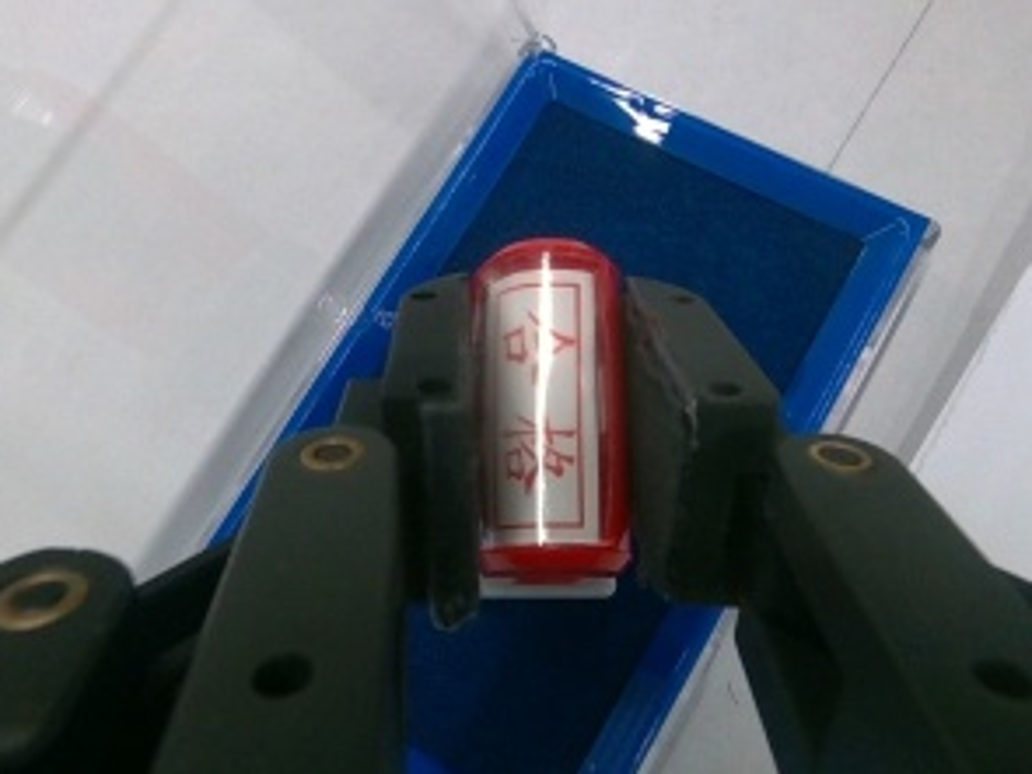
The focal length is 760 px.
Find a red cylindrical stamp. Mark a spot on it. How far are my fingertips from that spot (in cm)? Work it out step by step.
Where the fingertips would meet: at (527, 384), depth: about 10.8 cm
Red cylindrical stamp: at (547, 285), depth: about 10.6 cm
Forward = object depth - fingertip depth = 10.6 - 10.8 = -0.2 cm
Right of the fingertips: about 0.3 cm
Down from the fingertips: about -1.4 cm
Straight-line distance = sqrt(forward^2 + right^2 + down^2) = sqrt((-0.2)^2 + 0.3^2 + (-1.4)^2) = 1.4 cm
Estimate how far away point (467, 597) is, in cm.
9.0
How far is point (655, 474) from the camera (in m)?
0.094
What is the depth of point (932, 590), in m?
0.061
